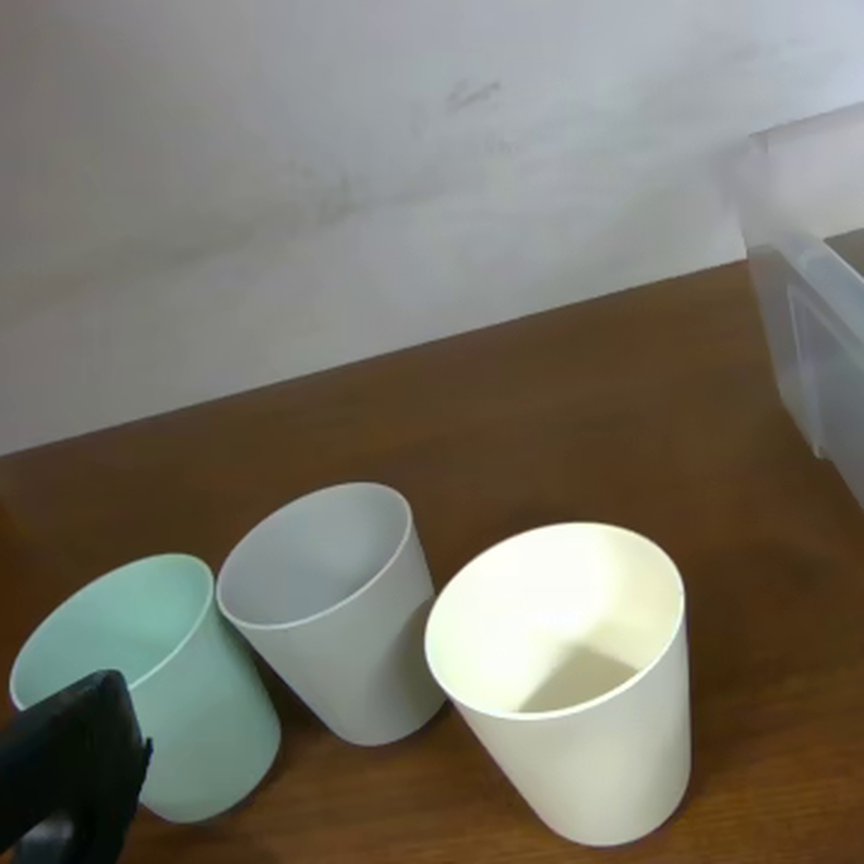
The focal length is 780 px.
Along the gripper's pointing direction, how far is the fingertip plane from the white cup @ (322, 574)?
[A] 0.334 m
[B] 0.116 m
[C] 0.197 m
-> [C]
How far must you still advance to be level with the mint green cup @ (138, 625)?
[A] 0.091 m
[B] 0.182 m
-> [B]
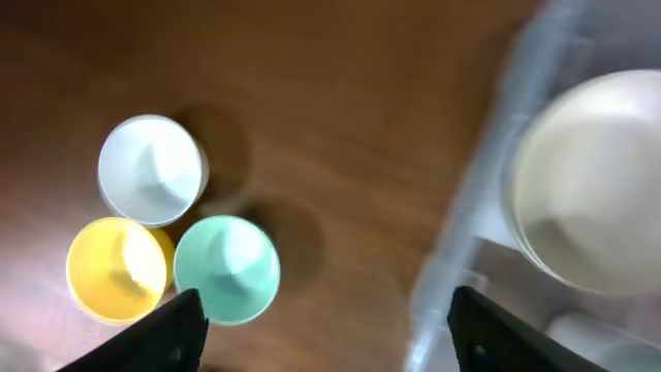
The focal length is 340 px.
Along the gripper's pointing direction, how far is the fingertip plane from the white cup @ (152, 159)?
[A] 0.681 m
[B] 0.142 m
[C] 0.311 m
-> [C]
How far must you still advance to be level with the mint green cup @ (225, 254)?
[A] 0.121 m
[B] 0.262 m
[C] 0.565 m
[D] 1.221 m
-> [B]
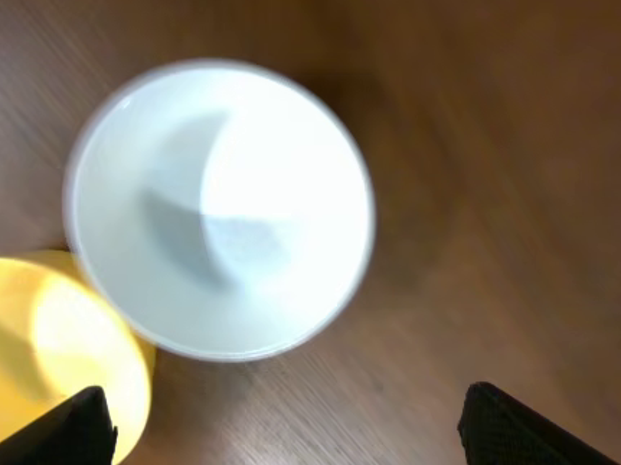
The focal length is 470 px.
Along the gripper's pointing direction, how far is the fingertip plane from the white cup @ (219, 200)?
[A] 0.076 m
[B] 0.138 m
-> [B]
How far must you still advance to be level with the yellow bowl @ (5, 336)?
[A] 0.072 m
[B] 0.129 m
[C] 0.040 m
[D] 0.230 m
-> [B]
